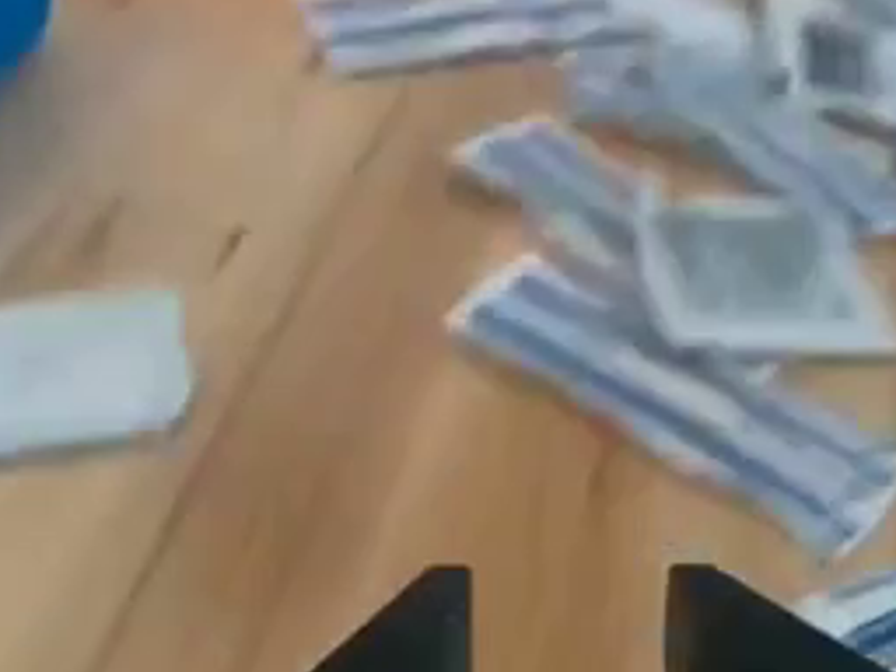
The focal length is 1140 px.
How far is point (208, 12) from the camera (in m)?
0.296
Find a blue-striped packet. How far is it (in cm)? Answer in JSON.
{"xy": [750, 435], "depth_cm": 21.7}
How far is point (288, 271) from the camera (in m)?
0.233
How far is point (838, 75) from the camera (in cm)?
30.9
